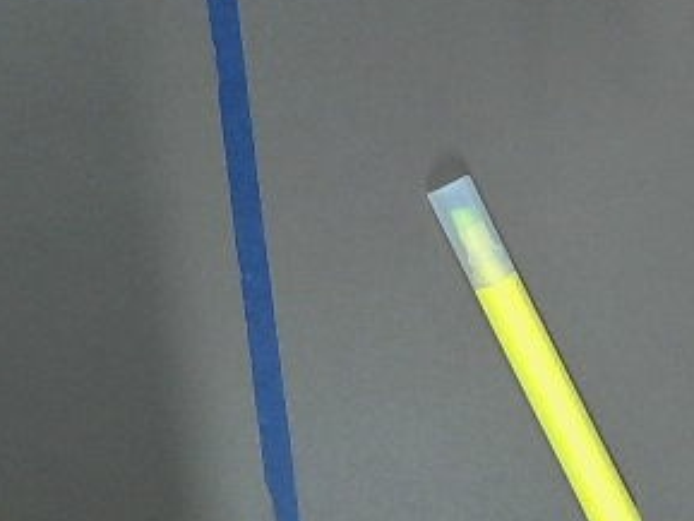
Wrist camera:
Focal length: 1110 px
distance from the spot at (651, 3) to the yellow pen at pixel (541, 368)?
Around 127 millimeters.
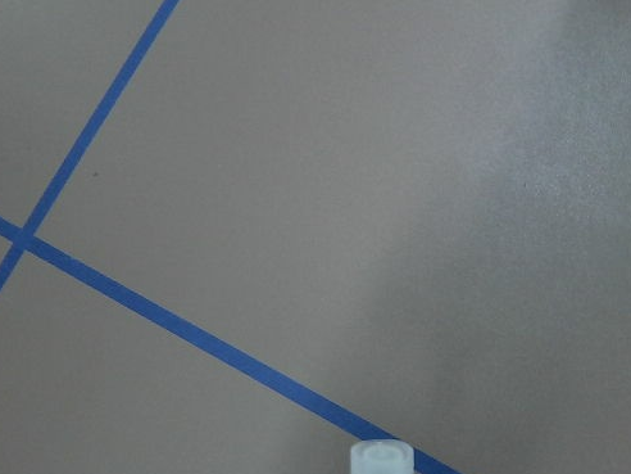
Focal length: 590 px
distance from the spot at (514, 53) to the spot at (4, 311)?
Around 345 millimeters.
